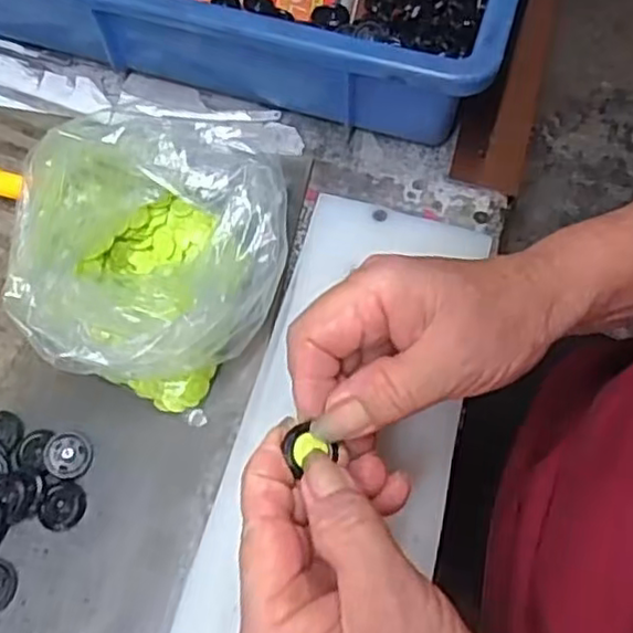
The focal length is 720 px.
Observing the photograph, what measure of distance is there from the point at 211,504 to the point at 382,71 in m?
0.214

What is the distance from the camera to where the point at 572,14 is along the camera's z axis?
1.232 metres

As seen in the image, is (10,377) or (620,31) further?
(620,31)

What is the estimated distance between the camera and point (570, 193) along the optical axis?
1.108 metres

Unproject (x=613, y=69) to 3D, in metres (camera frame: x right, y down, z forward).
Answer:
(0.501, -0.421, 1.190)

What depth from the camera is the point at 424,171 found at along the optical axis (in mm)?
395

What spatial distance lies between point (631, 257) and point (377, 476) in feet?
0.426

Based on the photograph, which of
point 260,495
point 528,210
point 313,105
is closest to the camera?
point 260,495

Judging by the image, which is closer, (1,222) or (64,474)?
(64,474)

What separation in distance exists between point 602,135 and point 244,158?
37.72 inches

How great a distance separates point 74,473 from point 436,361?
6.84 inches

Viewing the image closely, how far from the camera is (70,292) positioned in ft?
1.017

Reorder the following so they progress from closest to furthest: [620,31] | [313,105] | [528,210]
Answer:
[313,105] → [528,210] → [620,31]

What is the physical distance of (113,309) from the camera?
0.314 metres

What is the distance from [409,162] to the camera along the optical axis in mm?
398

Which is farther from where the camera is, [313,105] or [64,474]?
[313,105]

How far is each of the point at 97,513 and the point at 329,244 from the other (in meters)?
0.165

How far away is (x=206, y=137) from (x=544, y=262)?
0.575 ft

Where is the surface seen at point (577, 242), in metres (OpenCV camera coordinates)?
(0.102, -0.030, 0.285)

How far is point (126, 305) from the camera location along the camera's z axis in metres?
0.320

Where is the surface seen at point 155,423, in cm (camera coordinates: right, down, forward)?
(-7.5, 4.8, 33.9)

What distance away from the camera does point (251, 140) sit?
0.353 m

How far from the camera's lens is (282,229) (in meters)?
0.341
